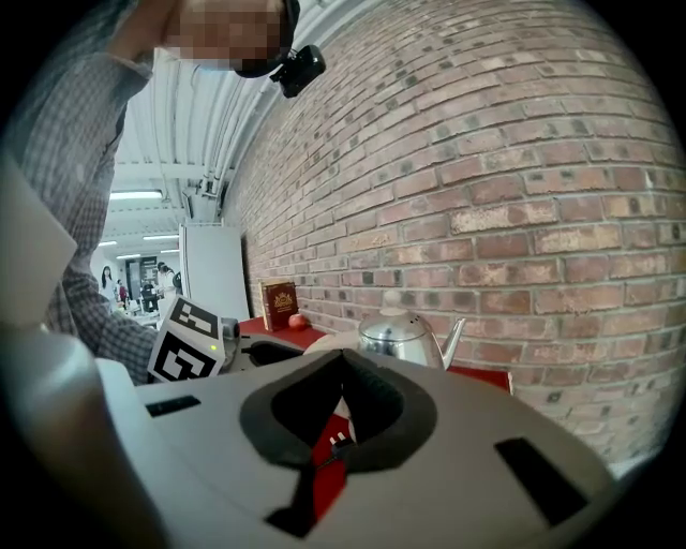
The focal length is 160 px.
please estimate depth for the spot at pixel (282, 288)
(A) 1232 mm
(B) 766 mm
(C) 1983 mm
(D) 476 mm
-> B
For this image, determine the depth of the spot at pixel (477, 263).
(A) 1165 mm
(B) 2363 mm
(C) 575 mm
(D) 283 mm
-> D
How far away does the spot at pixel (276, 207) sit from the point where this was shot?
(A) 897 mm
(B) 427 mm
(C) 3945 mm
(D) 1881 mm
-> A
Please compare the spot at pixel (230, 210) and the spot at pixel (381, 141) and say which is nearer to the camera.
(A) the spot at pixel (230, 210)
(B) the spot at pixel (381, 141)
-> B
How do the spot at pixel (351, 213) and the spot at pixel (406, 284) compare, which is closer to the camera?
(A) the spot at pixel (406, 284)
(B) the spot at pixel (351, 213)
-> A
Judging from the image, how far is the spot at pixel (282, 288) from the spot at pixel (230, 210)?
(A) 2077 mm
(B) 3313 mm
-> A
